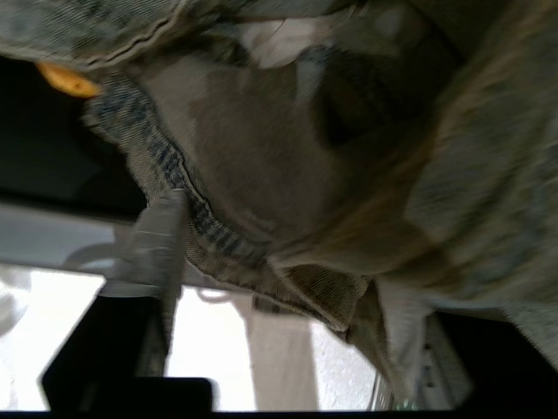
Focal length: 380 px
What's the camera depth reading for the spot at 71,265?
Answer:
22.2 cm.
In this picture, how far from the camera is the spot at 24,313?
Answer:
Roughly 48.1 cm from the viewpoint.
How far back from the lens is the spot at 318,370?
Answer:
Estimated at 57.6 cm.
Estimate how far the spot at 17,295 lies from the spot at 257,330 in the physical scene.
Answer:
About 34.3 cm, straight-line.
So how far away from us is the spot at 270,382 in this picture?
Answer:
The spot at 270,382 sits about 55.5 cm away.
